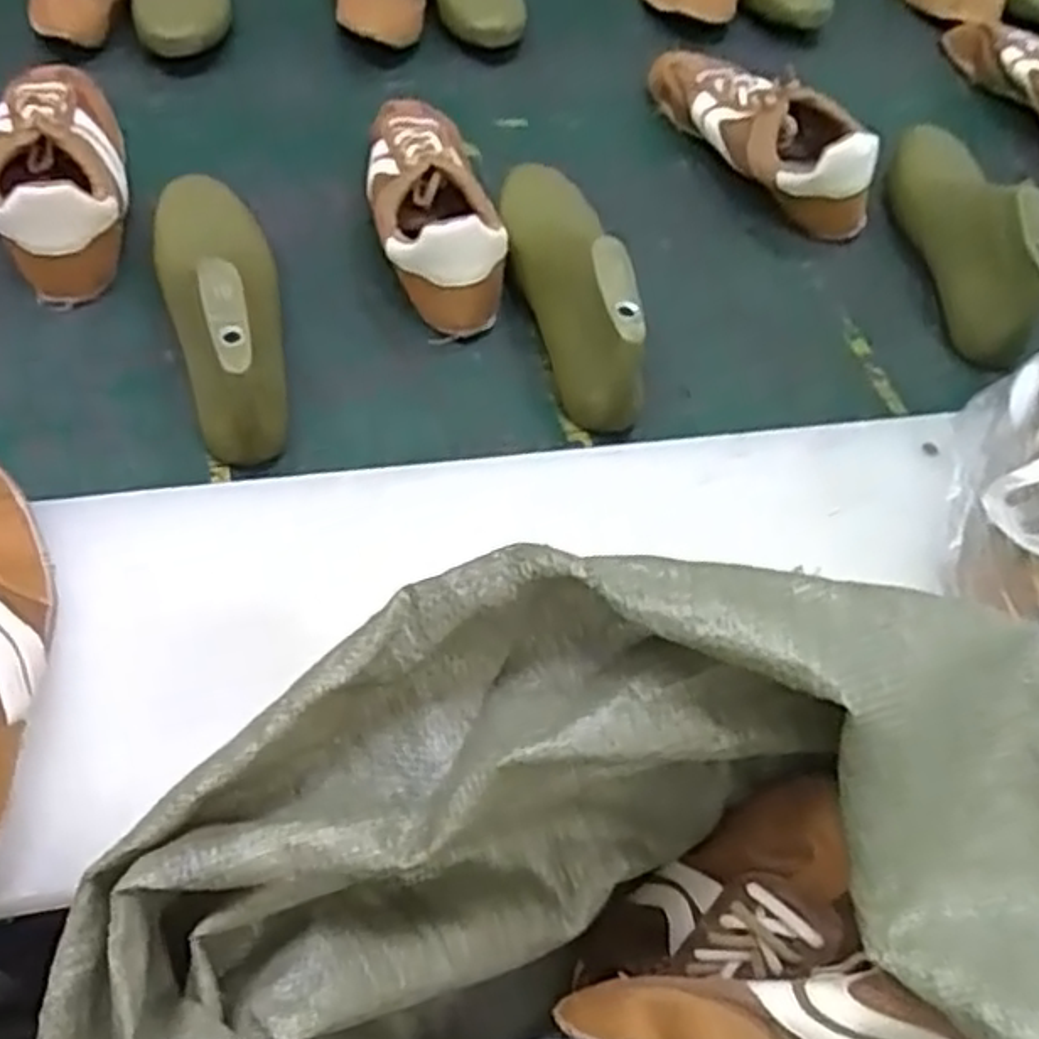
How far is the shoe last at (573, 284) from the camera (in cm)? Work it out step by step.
Opposite edges: (531, 163), (630, 431)
Actual span: about 21.9 cm
Span in the image = sqrt((630 - 531)^2 + (431 - 163)^2) = 286 px
Focal length: about 970 px
Distance = focal length * actual span / span in the image = 970 * 21.9 / 286 = 74.3 cm
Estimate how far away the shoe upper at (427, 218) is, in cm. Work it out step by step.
Opposite edges: (382, 106), (489, 330)
Actual span: about 20.0 cm
Span in the image = sqrt((489 - 382)^2 + (330 - 106)^2) = 248 px
Distance = focal length * actual span / span in the image = 970 * 20.0 / 248 = 78.2 cm
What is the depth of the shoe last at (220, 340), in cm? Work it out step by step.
Opposite edges: (188, 174), (270, 466)
Actual span: about 21.8 cm
Span in the image = sqrt((270 - 188)^2 + (466 - 174)^2) = 303 px
Distance = focal length * actual span / span in the image = 970 * 21.8 / 303 = 69.8 cm
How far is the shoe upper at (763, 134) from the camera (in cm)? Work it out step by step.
Opposite edges: (656, 57), (866, 223)
Actual span: about 24.3 cm
Span in the image = sqrt((866 - 656)^2 + (223 - 57)^2) = 268 px
Distance = focal length * actual span / span in the image = 970 * 24.3 / 268 = 88.0 cm
